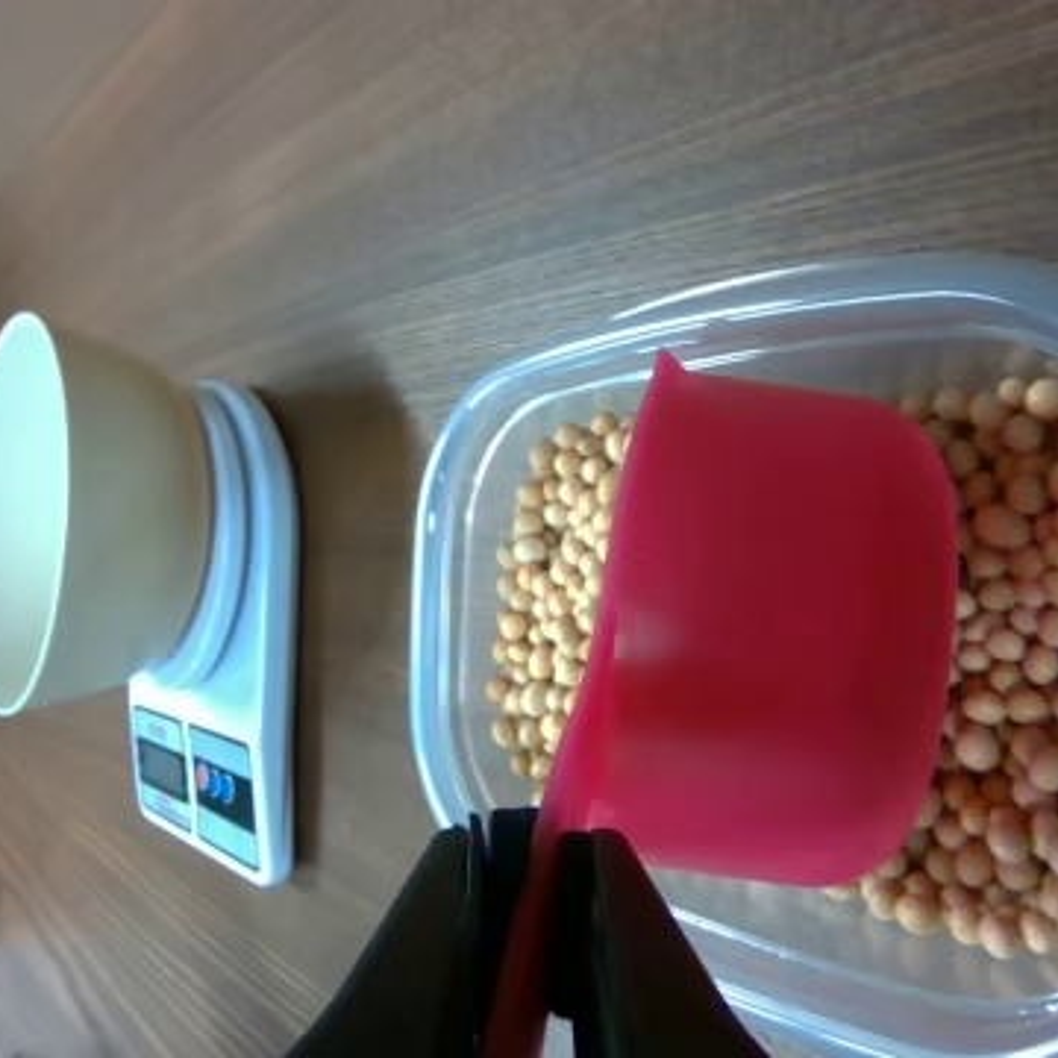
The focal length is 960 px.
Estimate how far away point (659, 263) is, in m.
0.271
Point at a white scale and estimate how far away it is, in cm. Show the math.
Pixel: (213, 695)
Opposite edges: (209, 855), (219, 382)
Apparent size = sqrt((219 - 209)**2 + (855 - 382)**2) = 473 px
Real size ~ 21.5 cm
Distance from the camera = focal length * real size / apparent size = 960 * 21.5 / 473 = 43.6 cm
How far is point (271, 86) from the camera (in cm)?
46.2
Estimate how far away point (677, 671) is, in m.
0.126
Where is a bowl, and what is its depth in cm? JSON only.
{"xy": [891, 324], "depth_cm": 14.5}
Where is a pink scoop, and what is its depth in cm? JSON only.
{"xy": [756, 721], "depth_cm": 12.8}
